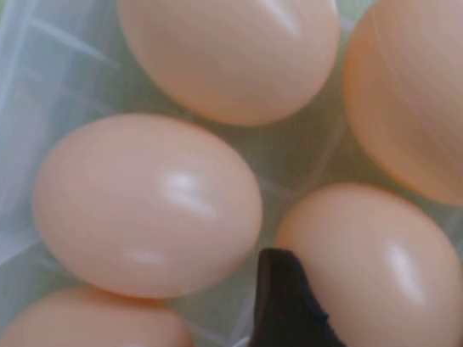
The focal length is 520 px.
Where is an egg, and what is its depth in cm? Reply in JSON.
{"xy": [239, 45], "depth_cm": 10.6}
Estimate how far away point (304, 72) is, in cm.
11.0
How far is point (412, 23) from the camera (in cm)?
10.6
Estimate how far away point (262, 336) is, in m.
0.076
